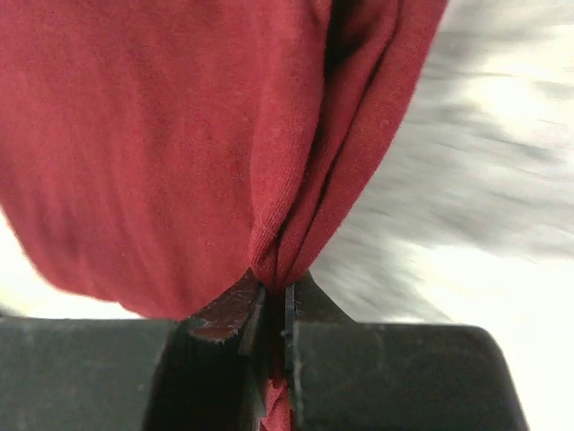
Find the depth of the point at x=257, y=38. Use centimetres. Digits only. 12.4
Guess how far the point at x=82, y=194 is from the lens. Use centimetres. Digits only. 20.5
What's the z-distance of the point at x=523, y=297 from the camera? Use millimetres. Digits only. 154
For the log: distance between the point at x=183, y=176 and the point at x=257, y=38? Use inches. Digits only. 2.9
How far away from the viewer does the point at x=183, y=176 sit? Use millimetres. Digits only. 167
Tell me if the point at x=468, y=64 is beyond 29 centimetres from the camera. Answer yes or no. No
